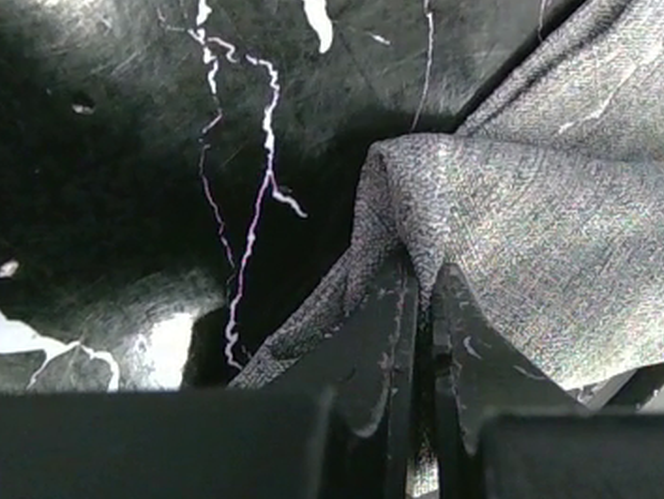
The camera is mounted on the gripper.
camera proximity the surface at [135, 29] vs the surface at [653, 57]: The surface at [135, 29].
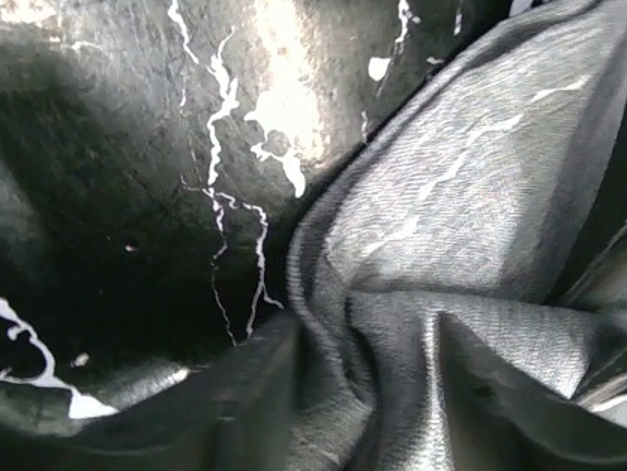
camera proximity the surface at [375, 282] vs the surface at [200, 362]: The surface at [200, 362].
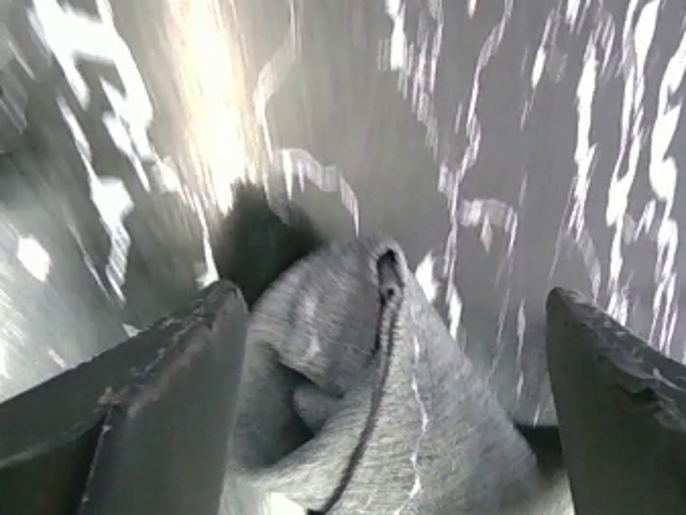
camera proximity the surface at [530, 320] vs the surface at [178, 275]: The surface at [178, 275].
